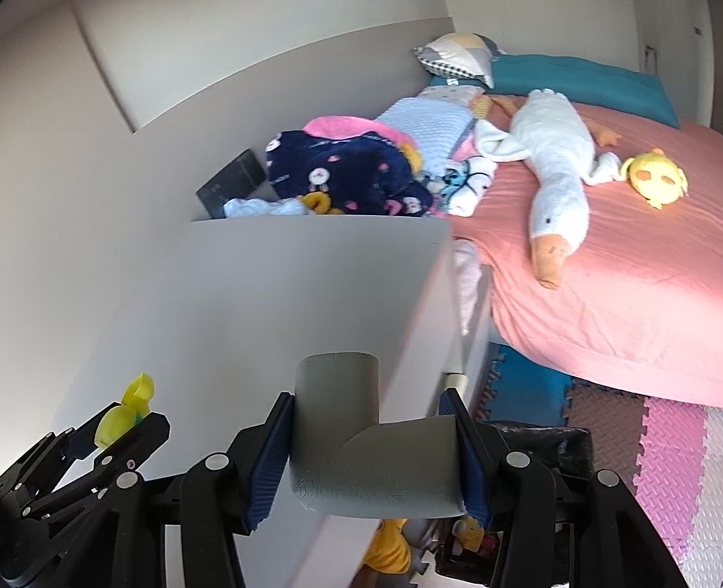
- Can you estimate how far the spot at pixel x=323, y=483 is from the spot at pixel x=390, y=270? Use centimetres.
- 22 cm
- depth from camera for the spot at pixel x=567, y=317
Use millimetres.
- 648 mm
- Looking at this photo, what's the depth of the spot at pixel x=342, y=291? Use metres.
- 0.29 m
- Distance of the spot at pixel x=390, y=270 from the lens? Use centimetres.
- 29 cm
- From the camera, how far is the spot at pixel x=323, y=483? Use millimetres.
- 89 mm
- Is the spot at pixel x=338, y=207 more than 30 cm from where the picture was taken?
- yes
